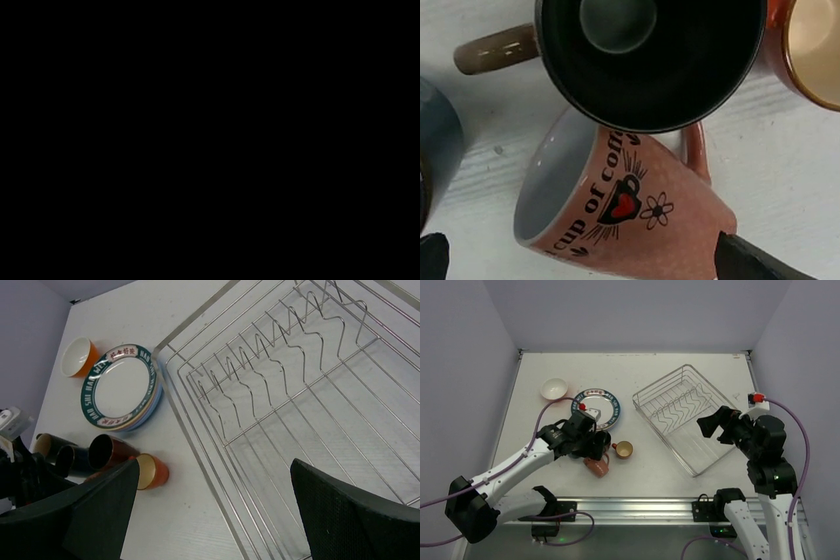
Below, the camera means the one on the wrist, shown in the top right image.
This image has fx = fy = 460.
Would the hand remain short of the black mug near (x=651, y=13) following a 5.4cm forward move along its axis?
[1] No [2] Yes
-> 2
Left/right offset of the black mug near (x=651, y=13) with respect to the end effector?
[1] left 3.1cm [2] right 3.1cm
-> 2
